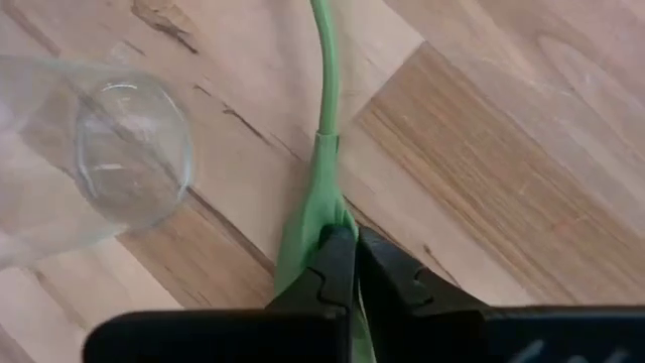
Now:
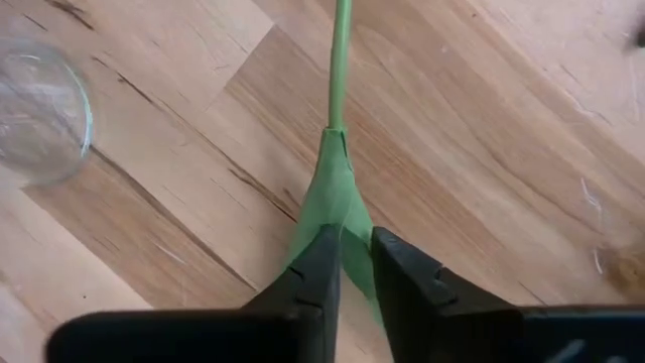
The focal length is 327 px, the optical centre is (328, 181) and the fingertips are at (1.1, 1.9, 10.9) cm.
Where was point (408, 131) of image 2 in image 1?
[608, 179]
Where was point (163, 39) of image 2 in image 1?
[280, 62]
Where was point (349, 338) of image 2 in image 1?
out of view
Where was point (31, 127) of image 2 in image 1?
[124, 166]
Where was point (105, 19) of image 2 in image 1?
[210, 41]
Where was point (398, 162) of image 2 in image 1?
[586, 216]
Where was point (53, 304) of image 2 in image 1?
out of view
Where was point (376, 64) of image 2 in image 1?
[565, 89]
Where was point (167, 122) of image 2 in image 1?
[277, 159]
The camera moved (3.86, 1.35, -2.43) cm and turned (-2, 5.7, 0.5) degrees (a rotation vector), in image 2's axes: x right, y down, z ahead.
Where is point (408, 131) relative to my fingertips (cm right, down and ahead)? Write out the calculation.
In image 1: (608, 179)
Lens distortion: small
With the camera's turn undone = (608, 179) rotated by (2, -5.7, -0.5) degrees = (556, 166)
Disparity in x = 556 - 408 = 148 px
Pixels from centre = 556 - 328 = 228 px
Depth = (focal length * move right - pixels from centre * move ahead) / disparity = (327 * 3.86 - 228 * (-2.43)) / 148 = (1262.22 - (-554.04)) / 148 = 1816.26 / 148 = 12.3 cm
Right of the camera = (x - centre x) * depth / focal length = (408 - 328) * 12.3 / 327 = 3.0 cm
Down from the camera = (y - centre y) * depth / focal length = (131 - 181) * 12.3 / 327 = -1.9 cm
Offset = (right, down, depth) - fingertips = (3.0, -1.9, 12.3) - (1.1, 1.9, 10.9) = (1.9, -3.8, 1.4) cm
Would closing now pinch that exact spot? no
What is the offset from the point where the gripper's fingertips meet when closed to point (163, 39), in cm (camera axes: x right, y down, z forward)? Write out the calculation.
In image 1: (280, 62)
Lens distortion: small
With the camera's turn undone = (280, 62) rotated by (2, -5.7, -0.5) degrees = (244, 47)
Disparity in x = 244 - 163 = 81 px
Pixels from centre = 244 - 328 = -84 px
Depth = (focal length * move right - pixels from centre * move ahead) / disparity = (327 * 3.86 - (-84) * (-2.43)) / 81 = (1262.22 - 204.12) / 81 = 1058.1 / 81 = 13.1 cm
Right of the camera = (x - centre x) * depth / focal length = (163 - 328) * 13.1 / 327 = -6.6 cm
Down from the camera = (y - centre y) * depth / focal length = (39 - 181) * 13.1 / 327 = -5.7 cm
Offset = (right, down, depth) - fingertips = (-6.6, -5.7, 13.1) - (1.1, 1.9, 10.9) = (-7.7, -7.6, 2.2) cm
Would closing now pinch that exact spot? no
